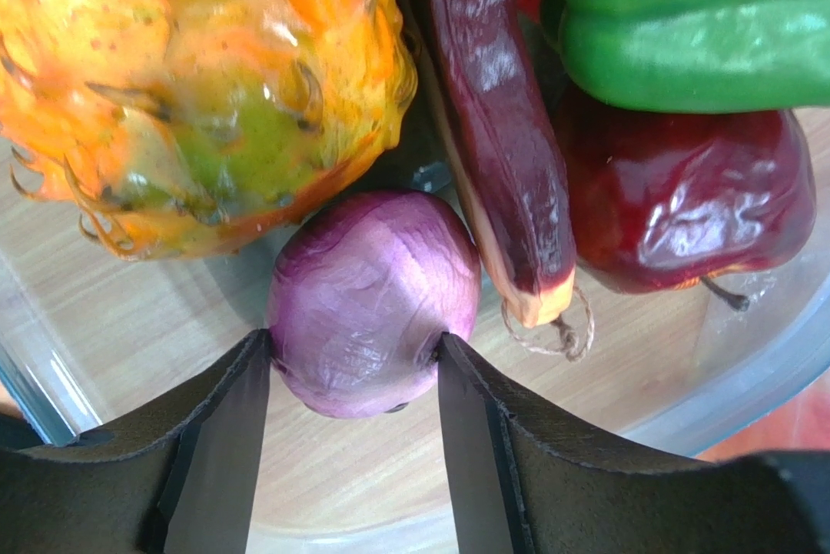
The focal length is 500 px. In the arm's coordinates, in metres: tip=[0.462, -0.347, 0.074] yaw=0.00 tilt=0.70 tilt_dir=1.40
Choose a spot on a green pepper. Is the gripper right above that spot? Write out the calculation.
Green pepper: at (701, 56)
Going straight down, the gripper lands at: (355, 345)
Error right in the picture ≈ 0.062 m
Error up in the picture ≈ 0.073 m
Picture right, in the arm's axes = (cos(yaw), sin(yaw)) = (cos(0.00), sin(0.00)) = (1.000, 0.000)
Picture up, in the arm's axes = (-sin(yaw), cos(yaw)) = (0.000, 1.000)
Move = error right × picture right + error up × picture up = 0.062 × (1.000, 0.000) + 0.073 × (0.000, 1.000) = (0.062, 0.073) m
Goal = tip + move = (0.462, -0.347) + (0.062, 0.073) = (0.524, -0.274) m
Distance to move = √(0.062² + 0.073²) = 0.096 m
Lined up (within 0.02 m)? 0.096 ≥ 0.02, so no
